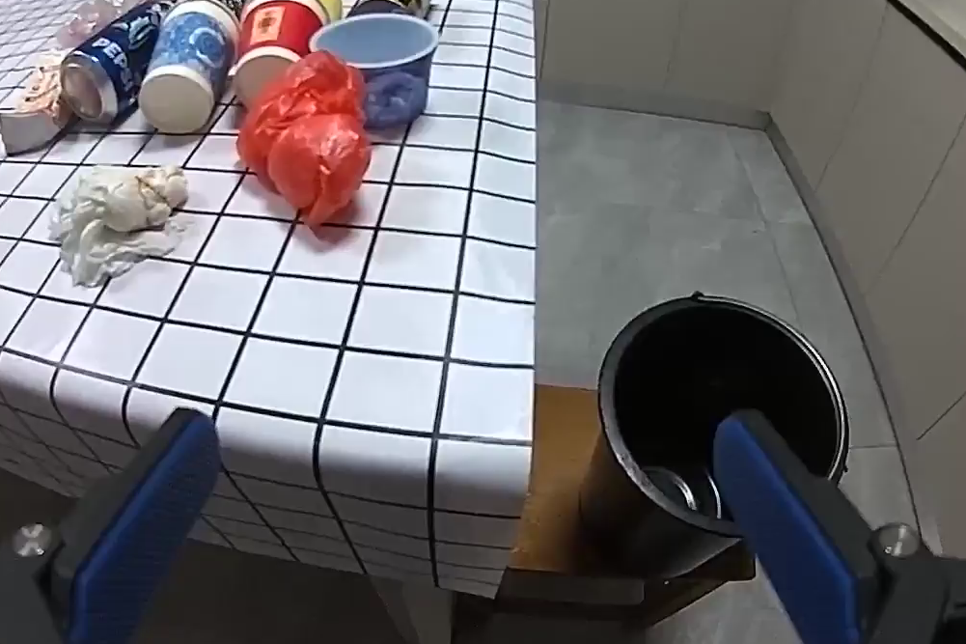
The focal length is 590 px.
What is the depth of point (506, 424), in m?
0.226
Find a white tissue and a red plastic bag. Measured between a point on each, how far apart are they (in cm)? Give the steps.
White tissue: at (110, 221), depth ≈ 27.0 cm
Red plastic bag: at (303, 139), depth ≈ 28.7 cm
Gap in the image plane ≈ 11.2 cm
Depth gap = 28.7 - 27.0 = 1.7 cm
Distance = √(gap in the image plane² + depth gap²) = √(11.2² + 1.7²) = 11.3 cm
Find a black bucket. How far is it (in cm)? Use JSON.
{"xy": [689, 361], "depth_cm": 57.6}
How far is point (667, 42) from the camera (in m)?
1.812
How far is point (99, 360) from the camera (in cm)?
23.6
